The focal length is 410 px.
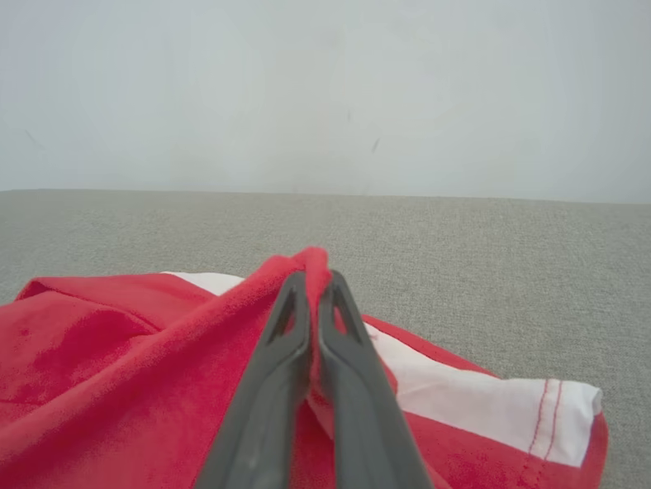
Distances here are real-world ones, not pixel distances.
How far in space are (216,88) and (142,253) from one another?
0.34 meters

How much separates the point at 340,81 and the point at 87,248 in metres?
0.36

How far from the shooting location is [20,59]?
65.3 centimetres

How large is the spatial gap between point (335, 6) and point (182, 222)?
322 millimetres

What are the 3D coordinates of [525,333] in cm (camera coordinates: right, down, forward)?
(10.9, 4.9, 21.5)

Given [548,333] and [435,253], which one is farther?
[435,253]

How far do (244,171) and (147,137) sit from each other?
0.558 feet

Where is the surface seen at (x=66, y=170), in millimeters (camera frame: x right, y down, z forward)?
(-466, -134, 736)

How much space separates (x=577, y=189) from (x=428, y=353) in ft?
1.40

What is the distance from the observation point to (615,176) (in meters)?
0.49

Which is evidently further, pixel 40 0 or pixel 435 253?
pixel 40 0

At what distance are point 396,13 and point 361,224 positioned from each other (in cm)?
28.7

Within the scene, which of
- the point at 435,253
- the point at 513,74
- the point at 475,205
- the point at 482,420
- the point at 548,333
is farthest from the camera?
the point at 513,74

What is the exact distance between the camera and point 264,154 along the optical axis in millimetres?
609

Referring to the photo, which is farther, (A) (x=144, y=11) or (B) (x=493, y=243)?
(A) (x=144, y=11)

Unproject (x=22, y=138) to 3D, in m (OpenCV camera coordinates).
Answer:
(-0.541, -0.189, 0.728)

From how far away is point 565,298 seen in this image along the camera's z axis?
23.9 cm

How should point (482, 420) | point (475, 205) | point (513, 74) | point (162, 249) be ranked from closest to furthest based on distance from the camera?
point (482, 420)
point (162, 249)
point (475, 205)
point (513, 74)

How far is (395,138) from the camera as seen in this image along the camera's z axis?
547 mm

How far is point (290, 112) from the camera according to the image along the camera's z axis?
0.57m

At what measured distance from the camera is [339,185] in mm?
598

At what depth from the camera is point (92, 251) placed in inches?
13.54

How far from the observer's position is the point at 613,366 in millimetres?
191
